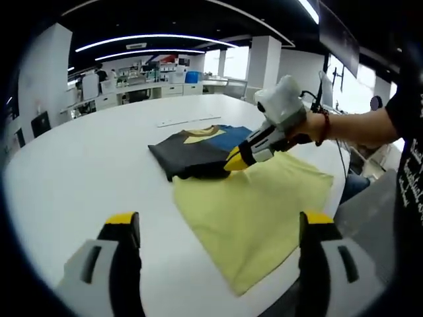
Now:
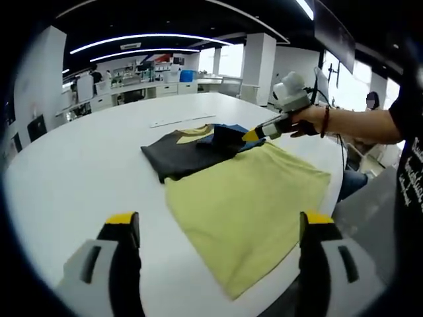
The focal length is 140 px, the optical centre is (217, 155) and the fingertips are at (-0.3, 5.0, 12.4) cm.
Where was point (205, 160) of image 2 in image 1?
[212, 160]
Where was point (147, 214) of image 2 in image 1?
[154, 212]
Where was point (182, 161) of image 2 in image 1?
[190, 160]
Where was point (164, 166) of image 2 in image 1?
[172, 165]
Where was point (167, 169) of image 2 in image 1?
[175, 168]
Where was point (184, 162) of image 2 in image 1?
[191, 161]
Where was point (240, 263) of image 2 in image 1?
[245, 260]
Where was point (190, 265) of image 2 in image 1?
[190, 264]
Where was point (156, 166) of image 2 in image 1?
[164, 165]
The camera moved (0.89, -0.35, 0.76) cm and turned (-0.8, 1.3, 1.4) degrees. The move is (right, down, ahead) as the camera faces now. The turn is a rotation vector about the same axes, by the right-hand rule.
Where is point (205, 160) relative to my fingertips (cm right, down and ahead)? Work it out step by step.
Match in image 1: (212, 160)
Lens distortion: small
Corrected for the turn = (212, 160) rotated by (0.8, -1.3, -1.4) degrees = (209, 158)
Parallax in x = 209 - 205 = 4 px, too small to triangulate
Estimated depth ~ 32.2 cm
Right of the camera ~ -2.9 cm
Down from the camera ~ 1.3 cm
From the fingertips = (right, down, depth) - fingertips = (-2.9, 1.3, 32.2) - (-0.3, 5.0, 12.4) = (-2.6, -3.7, 19.8) cm
Between the fingers? no
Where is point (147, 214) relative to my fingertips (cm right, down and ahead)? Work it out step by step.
Match in image 1: (154, 212)
Lens distortion: too large to triangulate
Estimated depth ~ 19.3 cm
Right of the camera ~ -11.5 cm
Down from the camera ~ 9.8 cm
From the fingertips = (right, down, depth) - fingertips = (-11.5, 9.8, 19.3) - (-0.3, 5.0, 12.4) = (-11.2, 4.8, 6.9) cm
Between the fingers? no
